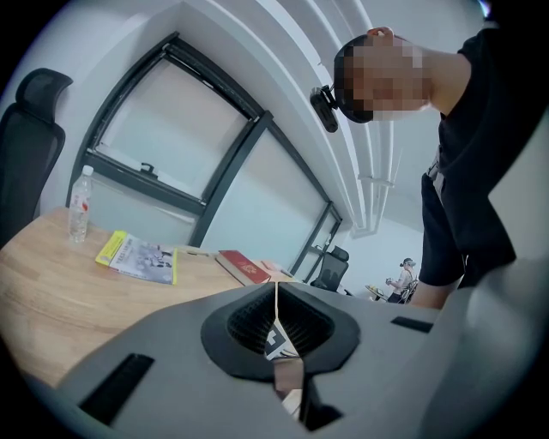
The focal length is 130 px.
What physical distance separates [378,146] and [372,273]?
2723 mm

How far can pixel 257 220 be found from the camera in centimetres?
134.2

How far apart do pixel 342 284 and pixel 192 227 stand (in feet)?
10.48

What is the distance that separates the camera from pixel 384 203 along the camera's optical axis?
1.61 metres

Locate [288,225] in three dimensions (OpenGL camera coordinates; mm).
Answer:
(181, -101, -1705)

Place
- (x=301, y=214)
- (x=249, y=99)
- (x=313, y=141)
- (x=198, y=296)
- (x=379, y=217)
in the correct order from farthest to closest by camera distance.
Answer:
(x=379, y=217)
(x=301, y=214)
(x=313, y=141)
(x=249, y=99)
(x=198, y=296)

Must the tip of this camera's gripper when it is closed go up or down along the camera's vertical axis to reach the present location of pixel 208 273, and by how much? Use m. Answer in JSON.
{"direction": "down", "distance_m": 0.186}

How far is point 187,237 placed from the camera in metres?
0.90

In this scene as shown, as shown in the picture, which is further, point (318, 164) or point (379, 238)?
point (379, 238)

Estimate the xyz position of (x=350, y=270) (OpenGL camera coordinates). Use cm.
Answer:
(177.0, -122.9, -267.3)

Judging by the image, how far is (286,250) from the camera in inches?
74.70

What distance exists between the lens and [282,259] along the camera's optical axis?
190.6 cm

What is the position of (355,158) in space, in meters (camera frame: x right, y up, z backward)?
(0.845, 0.633, -1.161)

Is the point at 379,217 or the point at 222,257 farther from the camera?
the point at 379,217

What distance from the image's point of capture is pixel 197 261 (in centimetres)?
53.4

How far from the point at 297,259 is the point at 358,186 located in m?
1.51

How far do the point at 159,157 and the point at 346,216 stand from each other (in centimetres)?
292.7

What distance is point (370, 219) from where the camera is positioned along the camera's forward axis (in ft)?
7.82

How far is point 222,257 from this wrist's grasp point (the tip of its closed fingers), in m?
0.61

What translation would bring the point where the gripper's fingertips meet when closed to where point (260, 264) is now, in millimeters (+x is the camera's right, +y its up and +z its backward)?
(-114, -283, -797)

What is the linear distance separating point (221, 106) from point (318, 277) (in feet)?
7.65

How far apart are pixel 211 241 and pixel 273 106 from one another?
122.2cm

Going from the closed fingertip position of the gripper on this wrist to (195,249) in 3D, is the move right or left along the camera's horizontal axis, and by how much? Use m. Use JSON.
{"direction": "left", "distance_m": 0.437}

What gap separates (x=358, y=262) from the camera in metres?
2.63

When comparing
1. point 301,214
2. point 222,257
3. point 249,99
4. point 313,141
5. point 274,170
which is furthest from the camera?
point 301,214

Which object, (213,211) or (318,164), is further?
(318,164)

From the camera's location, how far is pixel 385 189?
133.6 cm
